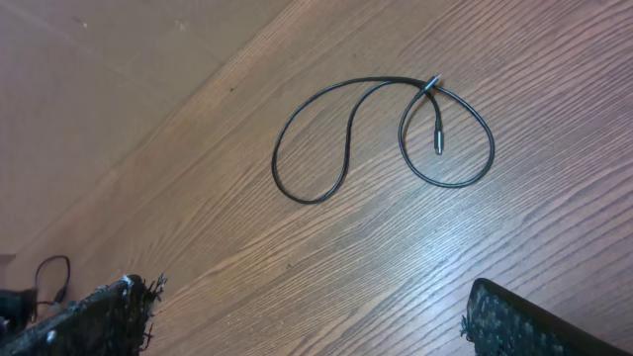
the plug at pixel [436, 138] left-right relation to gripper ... Right
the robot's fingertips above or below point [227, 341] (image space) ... Above
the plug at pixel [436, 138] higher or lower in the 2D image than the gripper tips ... Higher
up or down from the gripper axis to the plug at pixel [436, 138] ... Down
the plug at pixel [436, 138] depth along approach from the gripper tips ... 32.8 cm
